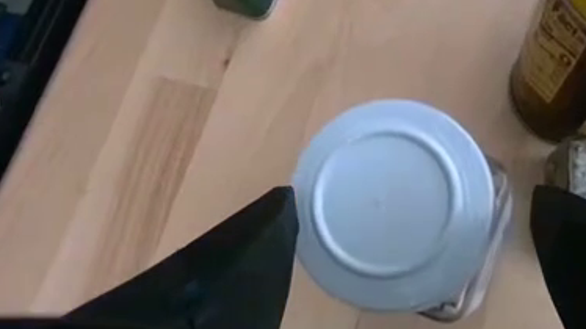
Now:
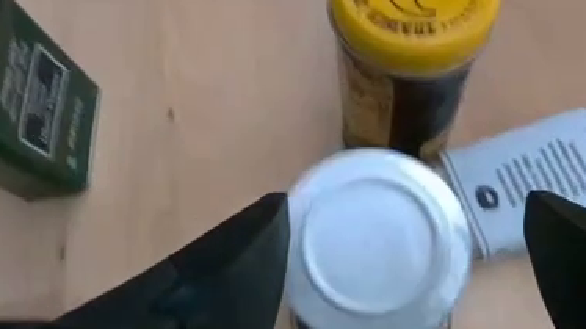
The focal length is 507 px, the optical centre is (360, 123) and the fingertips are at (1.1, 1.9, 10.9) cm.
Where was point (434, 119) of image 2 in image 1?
out of view
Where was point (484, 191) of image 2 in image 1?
out of view
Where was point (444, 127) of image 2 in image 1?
out of view
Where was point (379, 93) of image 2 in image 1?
[569, 44]
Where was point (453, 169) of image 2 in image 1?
out of view
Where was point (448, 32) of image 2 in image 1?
out of view
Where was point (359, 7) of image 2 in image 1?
out of view
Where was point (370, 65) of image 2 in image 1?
[571, 10]
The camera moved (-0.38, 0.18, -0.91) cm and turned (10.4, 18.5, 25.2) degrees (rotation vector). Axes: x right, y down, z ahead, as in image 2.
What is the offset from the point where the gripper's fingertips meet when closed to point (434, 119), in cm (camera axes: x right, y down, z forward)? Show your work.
In image 1: out of view, so can't triangulate
Depth ≈ 17.7 cm
Right of the camera = (x - centre x) × depth / focal length = (434 - 360) × 17.7 / 507 = 2.6 cm
Down from the camera = (y - centre y) × depth / focal length = (119 - 123) × 17.7 / 507 = -0.1 cm
From the fingertips = (right, down, depth) - fingertips = (2.6, -0.1, 17.7) - (1.1, 1.9, 10.9) = (1.5, -2.0, 6.8) cm
Between the fingers? no
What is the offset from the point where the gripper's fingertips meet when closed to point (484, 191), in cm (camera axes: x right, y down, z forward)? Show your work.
In image 1: out of view, so can't triangulate
Depth ≈ 18.7 cm
Right of the camera = (x - centre x) × depth / focal length = (484 - 360) × 18.7 / 507 = 4.6 cm
Down from the camera = (y - centre y) × depth / focal length = (191 - 123) × 18.7 / 507 = 2.5 cm
From the fingertips = (right, down, depth) - fingertips = (4.6, 2.5, 18.7) - (1.1, 1.9, 10.9) = (3.5, 0.6, 7.8) cm
Between the fingers? no
